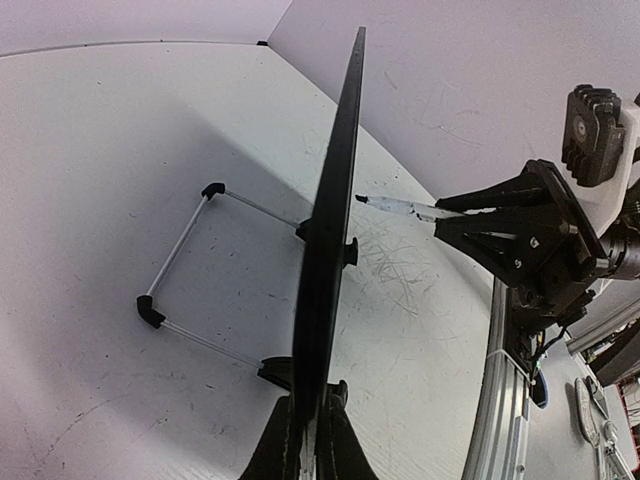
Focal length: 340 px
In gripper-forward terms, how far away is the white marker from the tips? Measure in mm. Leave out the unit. 115
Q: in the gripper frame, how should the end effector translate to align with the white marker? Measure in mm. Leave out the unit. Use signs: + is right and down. [64, -16]
